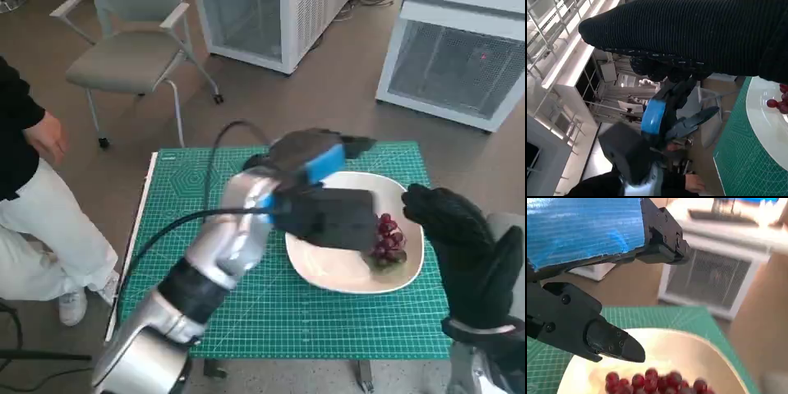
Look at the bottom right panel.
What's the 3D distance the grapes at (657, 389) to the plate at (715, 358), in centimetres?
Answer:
About 10.5 cm, straight-line.
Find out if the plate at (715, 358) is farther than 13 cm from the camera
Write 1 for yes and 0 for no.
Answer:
1
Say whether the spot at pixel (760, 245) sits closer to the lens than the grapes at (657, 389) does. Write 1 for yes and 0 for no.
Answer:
0
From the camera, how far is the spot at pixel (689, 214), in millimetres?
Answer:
Estimated at 1263 mm.
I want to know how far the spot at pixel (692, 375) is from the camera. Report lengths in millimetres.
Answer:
The camera is 331 mm from the spot at pixel (692, 375).
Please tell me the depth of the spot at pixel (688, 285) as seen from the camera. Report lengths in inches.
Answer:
That's 59.5 in.
